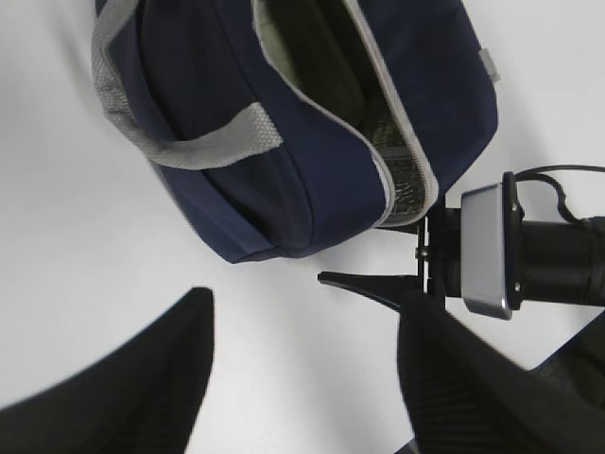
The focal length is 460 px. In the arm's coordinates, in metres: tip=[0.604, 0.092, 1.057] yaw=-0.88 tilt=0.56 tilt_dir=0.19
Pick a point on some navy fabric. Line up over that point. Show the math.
Navy fabric: pixel (425, 37)
Where the gripper would land: (206, 286)
Offset right in the image ~ 0.095 m
Offset up in the image ~ 0.143 m
Image right, in the arm's axes = (cos(yaw), sin(yaw)) = (cos(-0.88), sin(-0.88)) = (0.637, -0.771)
Image up, in the arm's axes = (-sin(yaw), cos(yaw)) = (0.771, 0.637)
Move = offset right * image right + offset up * image up = 0.095 * (0.637, -0.771) + 0.143 * (0.771, 0.637) = (0.171, 0.018) m
New position = tip + move = (0.604, 0.092) + (0.171, 0.018) = (0.775, 0.110) m
Distance to move = sqrt(0.171**2 + 0.018**2) = 0.172 m
Lined up already (within 0.02 m)? 0.172 >= 0.02, so no
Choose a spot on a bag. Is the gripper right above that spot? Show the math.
Bag: pixel (301, 125)
Where the gripper would land: (206, 286)
Offset right in the image ~ 0.012 m
Offset up in the image ~ 0.072 m
Image right, in the arm's axes = (cos(yaw), sin(yaw)) = (cos(-0.88), sin(-0.88)) = (0.637, -0.771)
Image up, in the arm's axes = (-sin(yaw), cos(yaw)) = (0.771, 0.637)
Move = offset right * image right + offset up * image up = 0.012 * (0.637, -0.771) + 0.072 * (0.771, 0.637) = (0.063, 0.037) m
New position = tip + move = (0.604, 0.092) + (0.063, 0.037) = (0.667, 0.129) m
Distance to move = sqrt(0.063**2 + 0.037**2) = 0.073 m
Lined up (within 0.02 m)? 0.073 >= 0.02, so no
